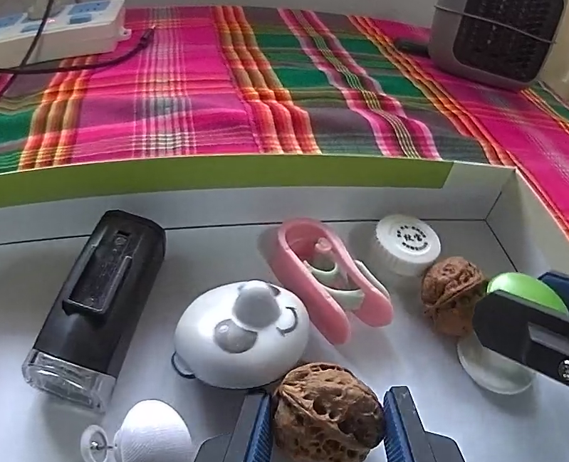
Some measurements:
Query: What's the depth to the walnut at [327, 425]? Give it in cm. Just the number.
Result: 9.8
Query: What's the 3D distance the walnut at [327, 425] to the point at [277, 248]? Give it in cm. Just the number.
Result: 6.9
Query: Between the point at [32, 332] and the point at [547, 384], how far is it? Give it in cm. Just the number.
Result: 19.4
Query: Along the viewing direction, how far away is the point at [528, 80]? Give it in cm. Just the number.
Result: 35.0
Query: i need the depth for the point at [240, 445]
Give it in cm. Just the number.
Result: 8.7
